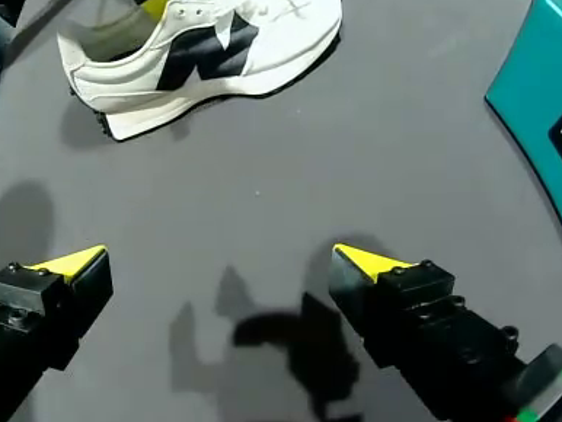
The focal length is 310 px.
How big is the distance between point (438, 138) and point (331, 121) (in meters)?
0.107

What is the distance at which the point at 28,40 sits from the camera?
37.2cm

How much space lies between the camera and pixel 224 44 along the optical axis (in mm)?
230

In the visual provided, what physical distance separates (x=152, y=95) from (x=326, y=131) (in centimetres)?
16.1

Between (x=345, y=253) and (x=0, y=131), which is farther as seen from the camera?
(x=0, y=131)

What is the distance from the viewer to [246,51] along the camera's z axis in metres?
0.246

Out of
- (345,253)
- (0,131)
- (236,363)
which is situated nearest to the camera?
(345,253)

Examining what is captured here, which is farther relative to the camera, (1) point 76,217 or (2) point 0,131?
(2) point 0,131

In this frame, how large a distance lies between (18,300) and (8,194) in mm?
335

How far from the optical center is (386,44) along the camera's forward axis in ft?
0.978

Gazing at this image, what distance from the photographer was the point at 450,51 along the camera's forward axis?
0.290 meters

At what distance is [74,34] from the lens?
0.610 ft

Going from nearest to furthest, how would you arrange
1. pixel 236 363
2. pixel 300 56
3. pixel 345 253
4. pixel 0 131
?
1. pixel 345 253
2. pixel 236 363
3. pixel 300 56
4. pixel 0 131

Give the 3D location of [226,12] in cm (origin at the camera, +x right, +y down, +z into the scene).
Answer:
(-3.9, -15.9, 20.8)

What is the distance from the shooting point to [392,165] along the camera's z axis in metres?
0.255

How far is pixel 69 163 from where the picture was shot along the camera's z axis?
0.276m

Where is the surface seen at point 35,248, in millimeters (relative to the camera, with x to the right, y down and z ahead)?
(-248, 54, 247)

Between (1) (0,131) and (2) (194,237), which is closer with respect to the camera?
(2) (194,237)

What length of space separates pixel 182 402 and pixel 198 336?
0.060 metres

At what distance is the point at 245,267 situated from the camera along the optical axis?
0.781 feet

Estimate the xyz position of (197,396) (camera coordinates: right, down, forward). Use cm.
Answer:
(-5.5, 15.0, 20.6)

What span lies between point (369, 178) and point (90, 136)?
0.952 feet

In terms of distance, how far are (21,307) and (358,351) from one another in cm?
21.4
